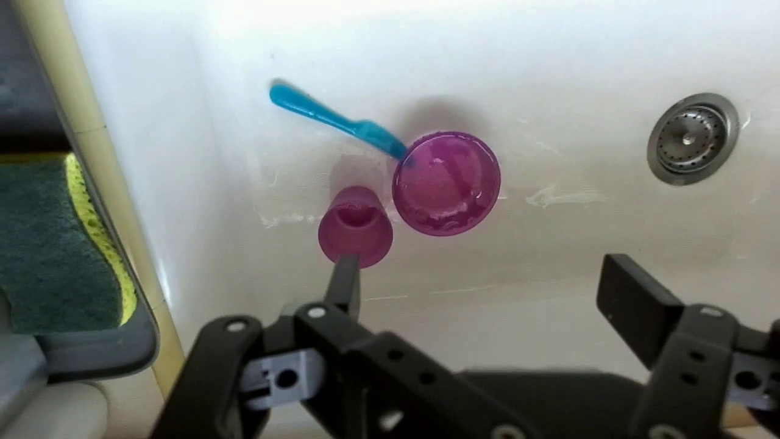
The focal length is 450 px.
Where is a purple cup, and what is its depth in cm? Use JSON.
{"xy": [355, 229], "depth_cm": 51.7}
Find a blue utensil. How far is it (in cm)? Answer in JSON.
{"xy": [323, 116], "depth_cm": 48.1}
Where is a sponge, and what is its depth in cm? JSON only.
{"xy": [55, 244], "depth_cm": 26.9}
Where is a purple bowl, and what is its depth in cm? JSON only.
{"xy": [447, 183], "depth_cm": 52.0}
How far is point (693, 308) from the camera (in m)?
0.119
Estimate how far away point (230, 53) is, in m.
0.449
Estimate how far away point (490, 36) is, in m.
0.466
